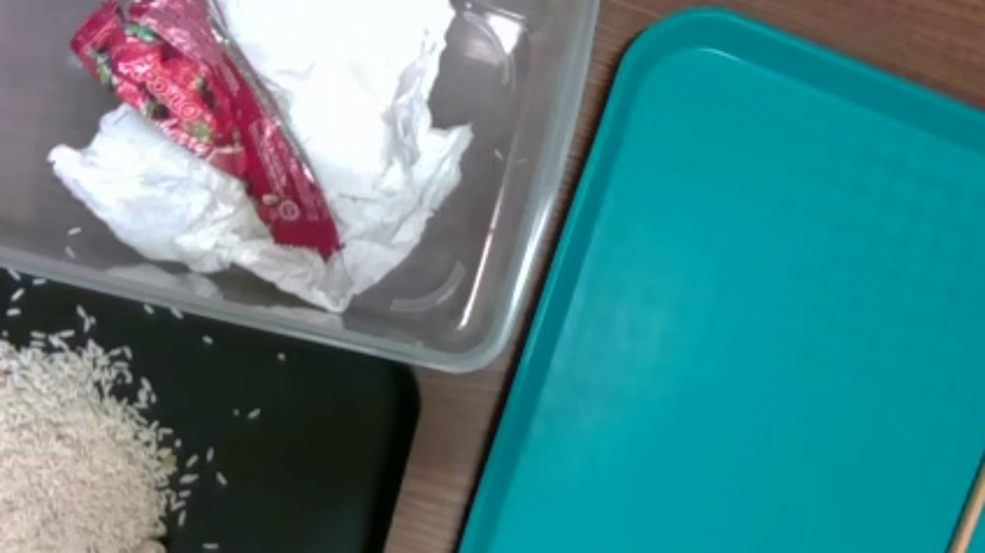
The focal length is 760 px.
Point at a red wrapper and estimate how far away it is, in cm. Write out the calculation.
Pixel: (152, 47)
Opposite edges: (127, 9), (330, 253)
Size in pixels = √((330 - 127)² + (253 - 9)²) = 317 px
Actual size ≈ 12.8 cm
Depth = focal length × actual size / size in pixels = 760 × 12.8 / 317 = 30.7 cm
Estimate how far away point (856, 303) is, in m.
0.404
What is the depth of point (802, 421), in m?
0.404
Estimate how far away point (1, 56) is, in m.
0.343
